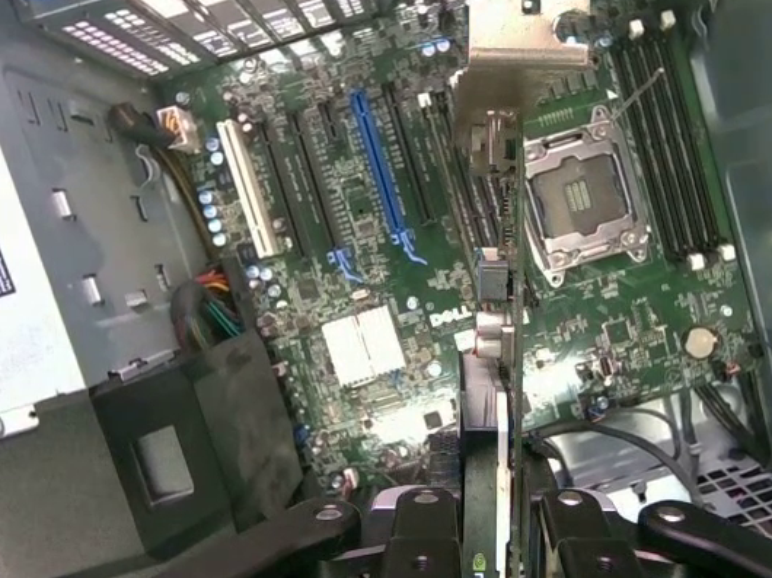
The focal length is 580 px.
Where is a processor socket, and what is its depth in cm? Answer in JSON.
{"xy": [586, 217], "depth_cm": 36.5}
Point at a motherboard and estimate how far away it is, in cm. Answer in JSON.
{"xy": [337, 185], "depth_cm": 36.1}
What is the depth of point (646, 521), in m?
0.10
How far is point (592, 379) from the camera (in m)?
0.38
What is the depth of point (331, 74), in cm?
35.6
